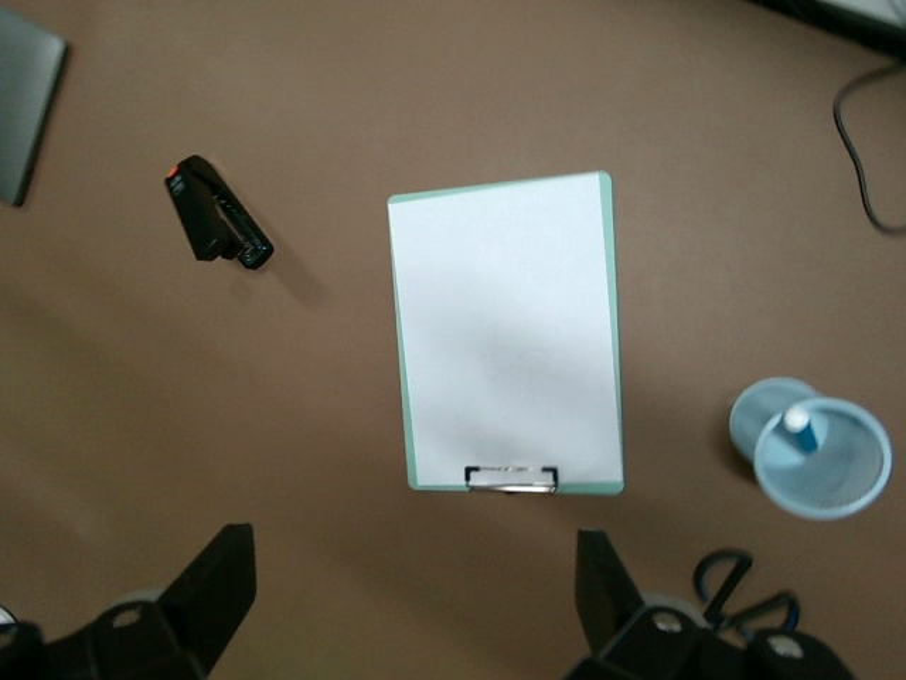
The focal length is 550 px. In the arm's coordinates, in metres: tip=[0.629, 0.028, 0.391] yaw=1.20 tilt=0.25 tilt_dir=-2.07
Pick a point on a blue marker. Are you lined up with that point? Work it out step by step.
Blue marker: at (797, 421)
Where the gripper would land: (537, 368)
Offset right in the picture ~ 0.196 m
Offset up in the picture ~ -0.020 m
Picture right, in the arm's axes = (cos(yaw), sin(yaw)) = (cos(1.20), sin(1.20)) = (0.362, 0.932)
Picture up, in the arm's axes = (-sin(yaw), cos(yaw)) = (-0.932, 0.362)
Move = offset right * picture right + offset up * picture up = 0.196 * (0.362, 0.932) + (-0.020) * (-0.932, 0.362) = (0.090, 0.175) m
Target = tip + move = (0.629, 0.028) + (0.090, 0.175) = (0.719, 0.203) m
Distance to move = sqrt(0.090**2 + 0.175**2) = 0.197 m
Lined up (within 0.02 m)? 0.197 >= 0.02, so no
